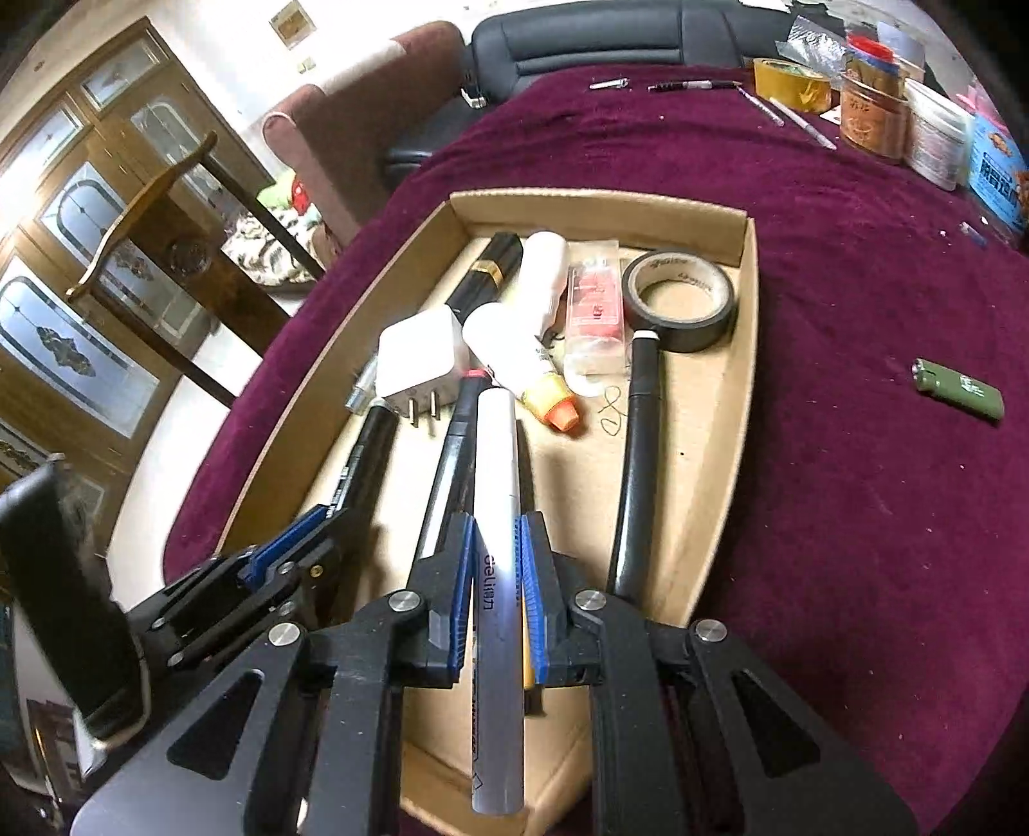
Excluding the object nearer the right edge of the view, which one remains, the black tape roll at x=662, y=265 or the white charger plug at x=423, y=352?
the white charger plug
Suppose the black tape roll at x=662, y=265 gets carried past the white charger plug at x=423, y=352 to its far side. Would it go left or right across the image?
left
